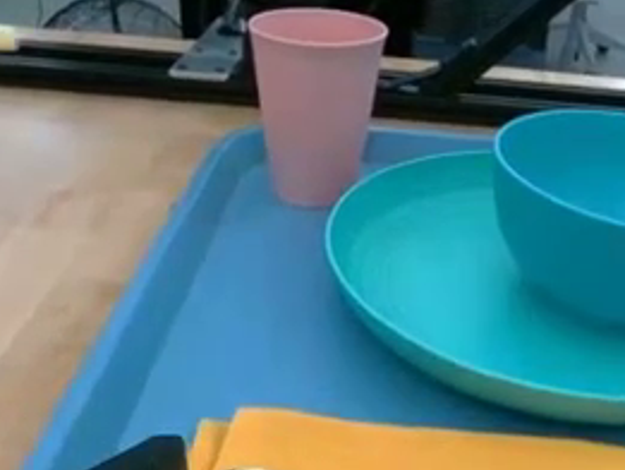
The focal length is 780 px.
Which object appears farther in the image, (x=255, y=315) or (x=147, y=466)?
(x=255, y=315)

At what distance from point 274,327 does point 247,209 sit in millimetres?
132

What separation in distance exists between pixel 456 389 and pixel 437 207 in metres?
0.158

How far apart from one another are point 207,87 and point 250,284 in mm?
298

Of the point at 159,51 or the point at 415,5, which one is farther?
the point at 415,5

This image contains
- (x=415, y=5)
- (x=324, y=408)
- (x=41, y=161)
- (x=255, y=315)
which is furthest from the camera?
(x=415, y=5)

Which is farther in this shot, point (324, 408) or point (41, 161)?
point (41, 161)

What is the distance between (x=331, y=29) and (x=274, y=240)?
0.146 meters

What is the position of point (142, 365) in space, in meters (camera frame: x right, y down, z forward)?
(-0.077, 0.061, 0.360)

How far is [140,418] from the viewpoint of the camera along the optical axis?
0.336 metres

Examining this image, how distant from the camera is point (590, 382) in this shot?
35.1cm

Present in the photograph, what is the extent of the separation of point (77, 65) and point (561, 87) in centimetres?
43.0

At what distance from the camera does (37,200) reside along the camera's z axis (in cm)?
52.5

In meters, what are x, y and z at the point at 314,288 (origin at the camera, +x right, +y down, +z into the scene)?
(0.002, 0.030, 0.430)

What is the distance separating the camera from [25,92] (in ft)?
2.297

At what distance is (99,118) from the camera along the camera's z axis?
2.138 ft

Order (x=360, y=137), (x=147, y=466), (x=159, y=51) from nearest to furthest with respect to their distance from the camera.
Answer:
(x=147, y=466) → (x=360, y=137) → (x=159, y=51)

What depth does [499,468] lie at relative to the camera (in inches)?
11.54

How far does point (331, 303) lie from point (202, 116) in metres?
0.297

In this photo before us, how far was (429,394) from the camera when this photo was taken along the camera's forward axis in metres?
0.350

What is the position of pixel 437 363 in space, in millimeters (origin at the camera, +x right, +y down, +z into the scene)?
(53, 55, 324)

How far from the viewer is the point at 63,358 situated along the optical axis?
14.86 inches

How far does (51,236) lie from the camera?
483mm
